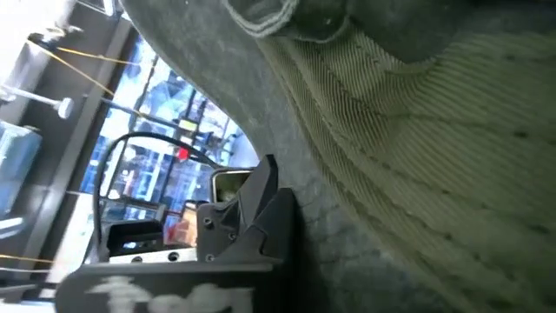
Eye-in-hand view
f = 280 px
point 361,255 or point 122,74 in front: point 361,255
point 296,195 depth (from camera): 10 centimetres
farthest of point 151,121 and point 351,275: point 151,121
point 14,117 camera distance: 340 centimetres
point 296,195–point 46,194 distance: 460 centimetres
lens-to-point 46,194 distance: 358 centimetres
